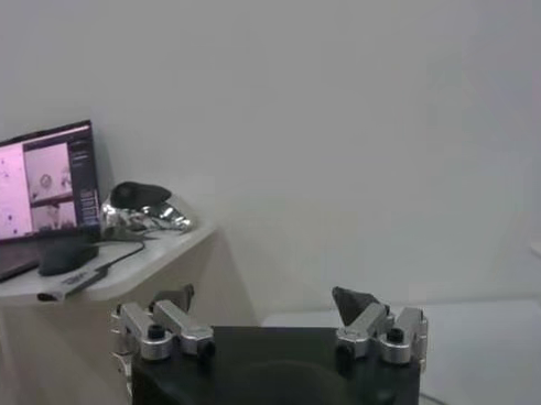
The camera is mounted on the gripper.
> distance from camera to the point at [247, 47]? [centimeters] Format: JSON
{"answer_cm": 68}
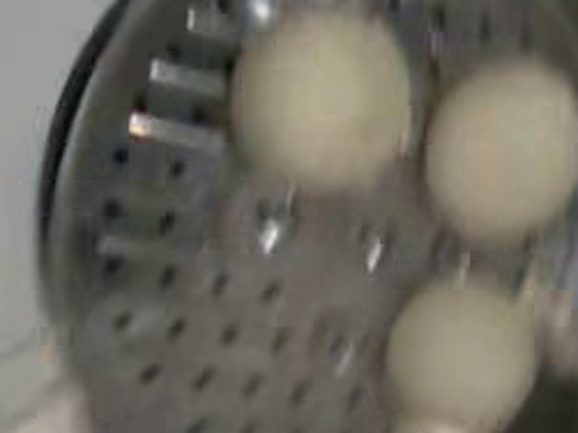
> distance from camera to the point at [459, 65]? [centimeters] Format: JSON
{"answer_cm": 37}
